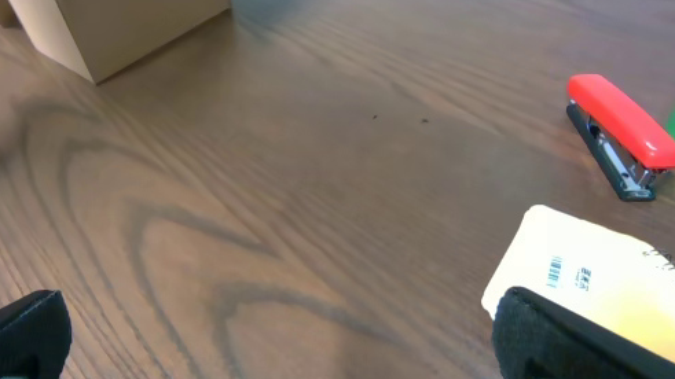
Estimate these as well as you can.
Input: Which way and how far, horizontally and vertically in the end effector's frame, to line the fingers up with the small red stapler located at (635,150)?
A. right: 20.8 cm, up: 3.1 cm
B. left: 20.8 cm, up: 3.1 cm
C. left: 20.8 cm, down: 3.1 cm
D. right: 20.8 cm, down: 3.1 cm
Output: D
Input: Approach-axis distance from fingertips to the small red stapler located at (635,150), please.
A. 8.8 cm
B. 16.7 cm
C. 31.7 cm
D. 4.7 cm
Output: B
